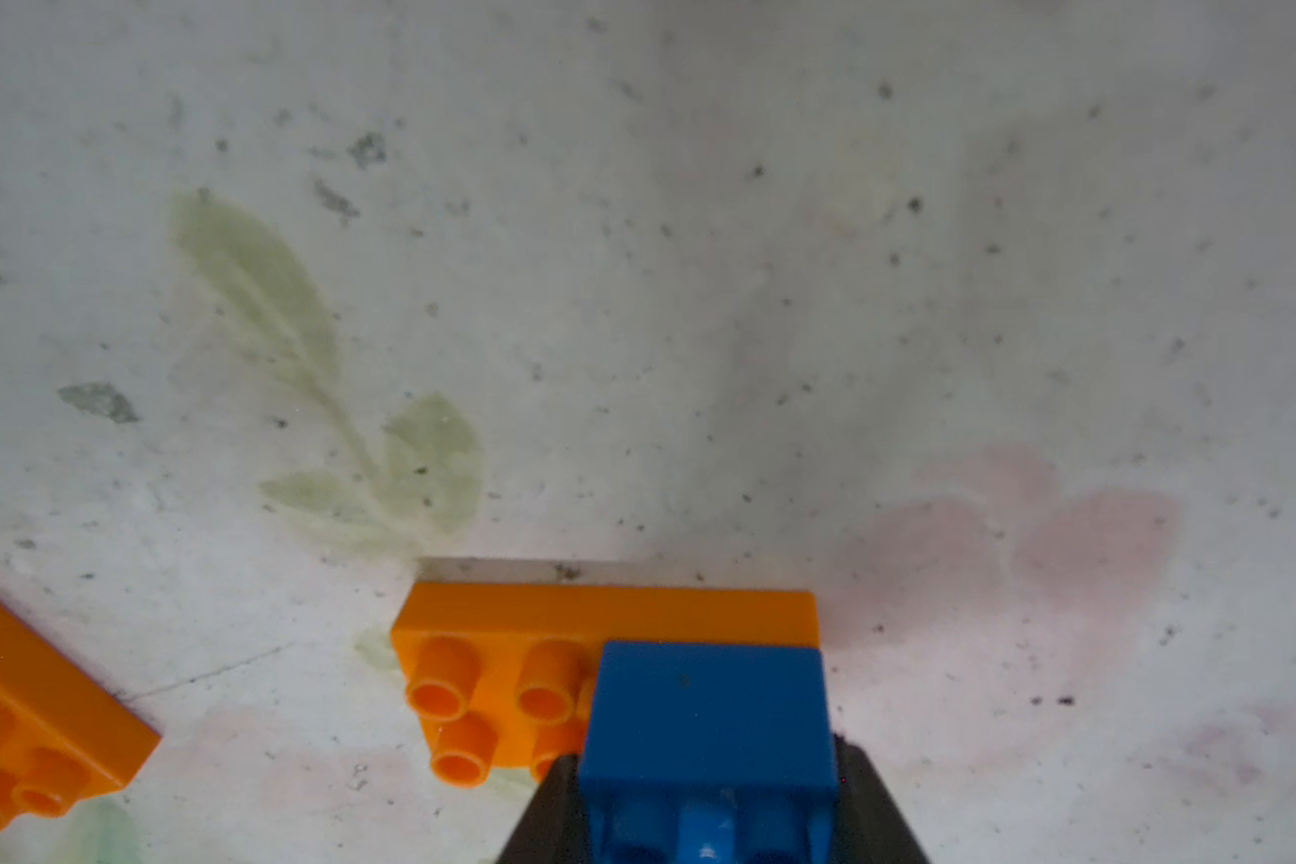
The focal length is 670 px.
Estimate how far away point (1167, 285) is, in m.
0.077
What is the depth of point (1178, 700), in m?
0.113
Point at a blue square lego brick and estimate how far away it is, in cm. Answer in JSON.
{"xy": [710, 777], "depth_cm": 8.2}
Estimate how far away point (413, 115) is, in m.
0.072
